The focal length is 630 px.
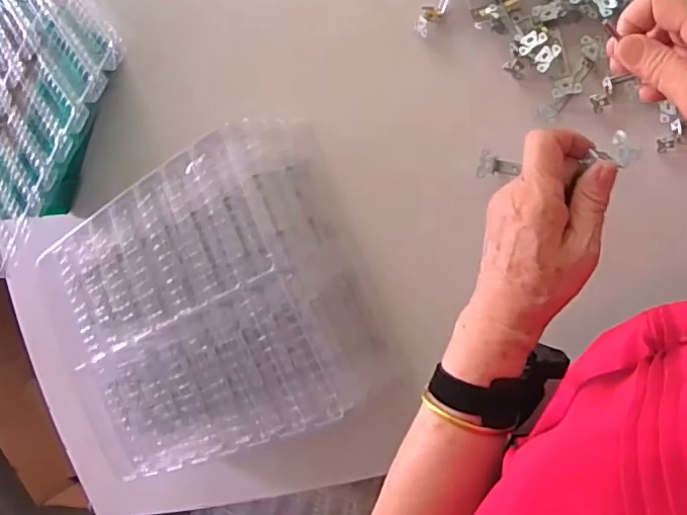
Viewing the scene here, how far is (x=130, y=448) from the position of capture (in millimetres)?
831

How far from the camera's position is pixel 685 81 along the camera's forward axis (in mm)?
284

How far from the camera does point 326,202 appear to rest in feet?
2.545

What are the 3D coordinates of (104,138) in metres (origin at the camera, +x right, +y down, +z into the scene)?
(-0.407, -0.179, 0.978)

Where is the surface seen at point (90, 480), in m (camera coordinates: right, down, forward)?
(-0.487, 0.423, 1.051)

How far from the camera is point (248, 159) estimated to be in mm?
674

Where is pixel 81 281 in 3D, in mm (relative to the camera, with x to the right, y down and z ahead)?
(-378, 46, 840)

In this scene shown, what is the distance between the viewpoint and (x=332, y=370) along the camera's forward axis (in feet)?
2.166

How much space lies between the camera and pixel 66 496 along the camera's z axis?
1.686 m

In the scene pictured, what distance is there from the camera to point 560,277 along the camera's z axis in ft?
1.197

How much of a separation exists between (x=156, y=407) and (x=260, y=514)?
423 millimetres

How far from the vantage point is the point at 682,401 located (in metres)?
0.247

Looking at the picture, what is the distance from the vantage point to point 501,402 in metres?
0.404
